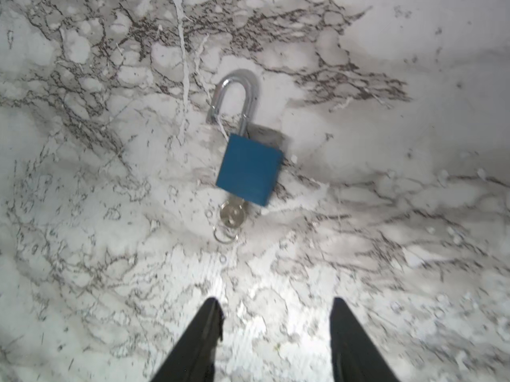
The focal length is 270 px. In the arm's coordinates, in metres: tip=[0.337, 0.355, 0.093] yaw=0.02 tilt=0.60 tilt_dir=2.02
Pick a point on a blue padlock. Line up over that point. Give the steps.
Blue padlock: pixel (247, 178)
Spot straight below the gripper: (308, 254)
Error right in the image ≈ -0.037 m
Error up in the image ≈ 0.046 m
Image right, in the arm's axes = (cos(yaw), sin(yaw)) = (cos(0.02), sin(0.02)) = (1.000, 0.020)
Image up, in the arm's axes = (-sin(yaw), cos(yaw)) = (-0.020, 1.000)
Move = error right × image right + error up × image up = -0.037 × (1.000, 0.020) + 0.046 × (-0.020, 1.000) = (-0.038, 0.045) m
Goal = tip + move = (0.337, 0.355) + (-0.038, 0.045) = (0.299, 0.400) m
Length of the move = √((-0.038)² + 0.045²) = 0.059 m
Lined up before the move (within 0.02 m)? 0.059 ≥ 0.02, so no
